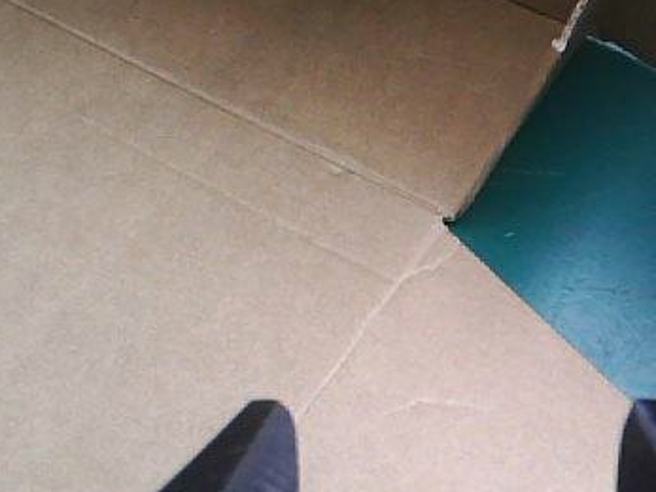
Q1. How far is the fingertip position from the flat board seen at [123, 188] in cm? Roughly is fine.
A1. 21

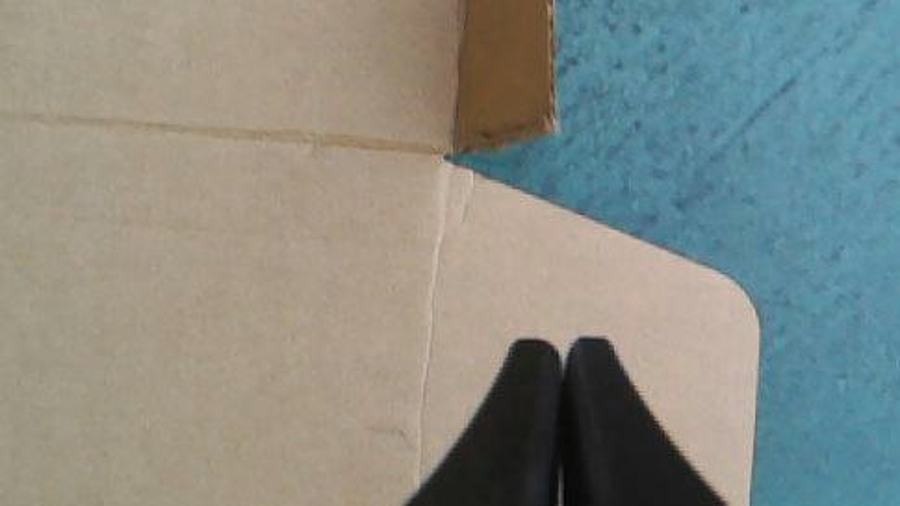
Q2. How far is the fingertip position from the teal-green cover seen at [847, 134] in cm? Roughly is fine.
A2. 19

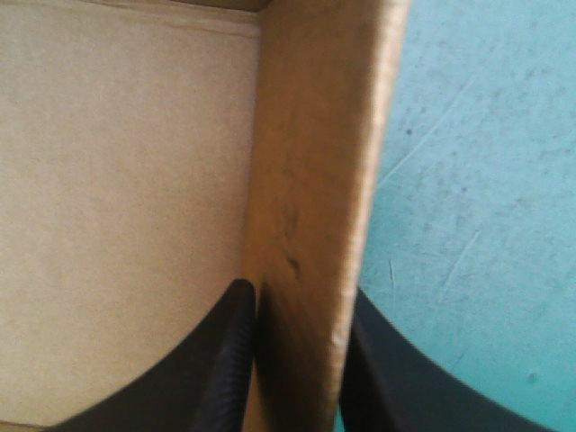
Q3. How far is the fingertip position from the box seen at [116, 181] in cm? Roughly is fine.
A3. 9

